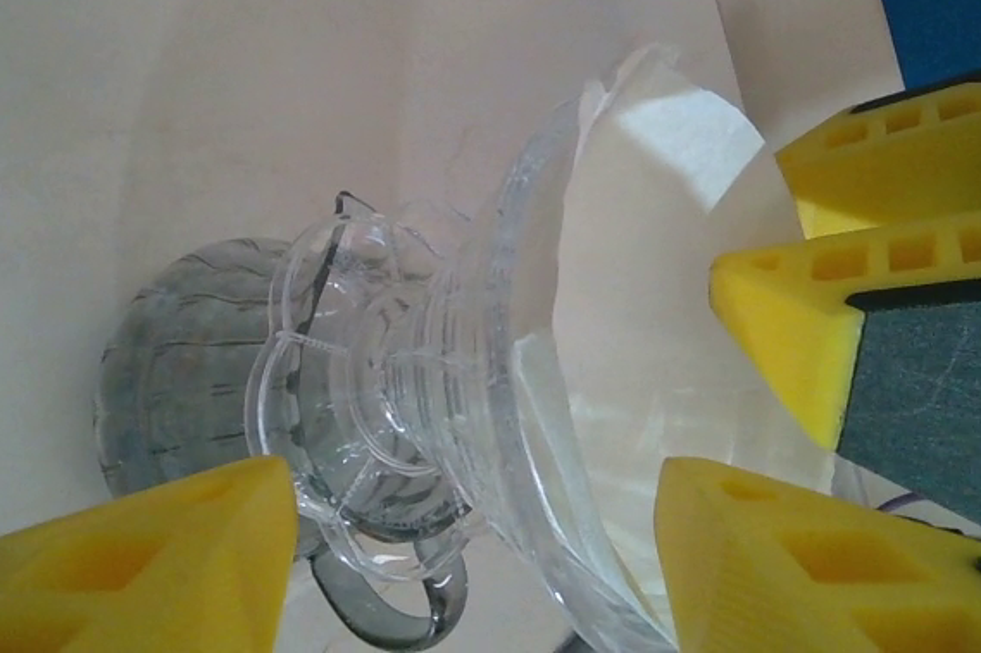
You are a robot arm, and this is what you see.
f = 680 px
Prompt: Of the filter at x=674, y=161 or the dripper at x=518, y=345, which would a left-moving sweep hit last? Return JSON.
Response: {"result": "the dripper"}

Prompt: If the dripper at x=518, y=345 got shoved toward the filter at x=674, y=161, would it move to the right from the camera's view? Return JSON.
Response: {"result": "yes"}

